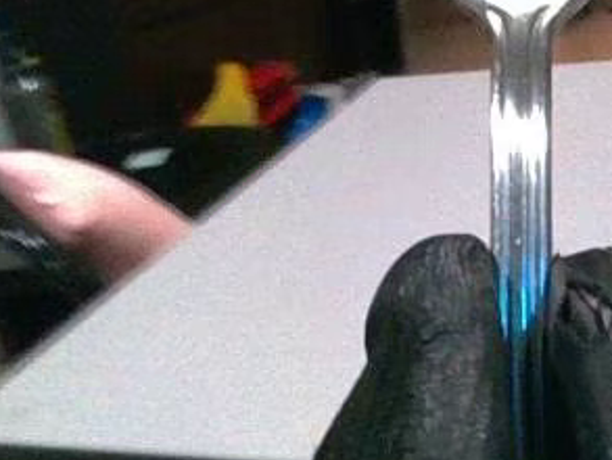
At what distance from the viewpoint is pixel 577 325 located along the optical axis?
0.244 ft

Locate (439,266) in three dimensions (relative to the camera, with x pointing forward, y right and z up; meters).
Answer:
(0.085, 0.013, -0.004)

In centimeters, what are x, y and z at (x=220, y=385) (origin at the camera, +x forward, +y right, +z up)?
(45.9, -4.3, -8.1)

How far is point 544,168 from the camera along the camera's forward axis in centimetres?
9.9

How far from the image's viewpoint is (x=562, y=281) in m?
0.082

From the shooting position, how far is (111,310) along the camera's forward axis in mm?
579

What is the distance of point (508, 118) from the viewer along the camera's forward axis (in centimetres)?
10.4

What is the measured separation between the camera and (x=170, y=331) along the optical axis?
1.737 ft

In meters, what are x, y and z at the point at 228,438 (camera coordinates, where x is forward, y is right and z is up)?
(0.413, -0.035, -0.097)

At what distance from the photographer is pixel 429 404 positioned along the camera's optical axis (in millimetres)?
65

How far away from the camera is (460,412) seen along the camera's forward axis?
64 mm

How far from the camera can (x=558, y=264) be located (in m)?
0.088
